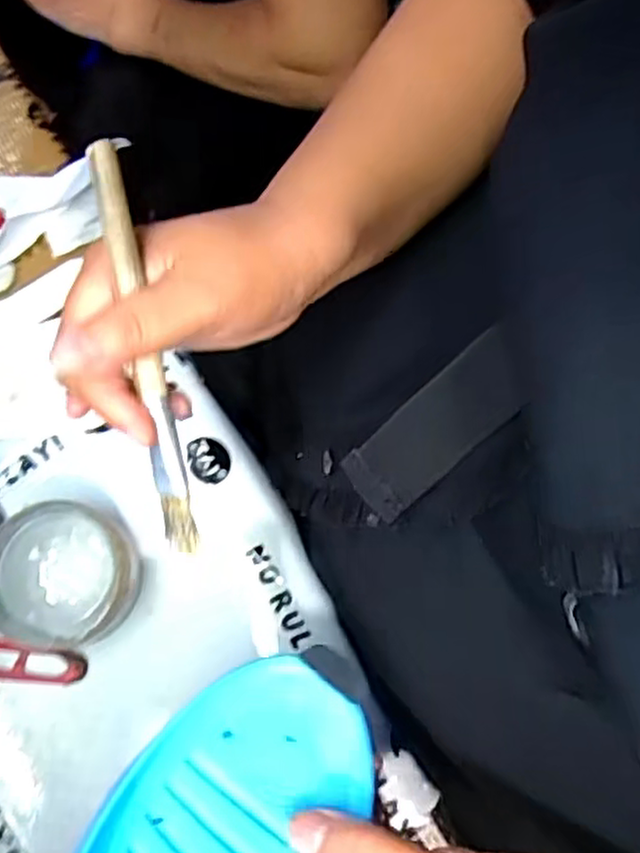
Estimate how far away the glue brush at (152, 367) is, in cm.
26.2
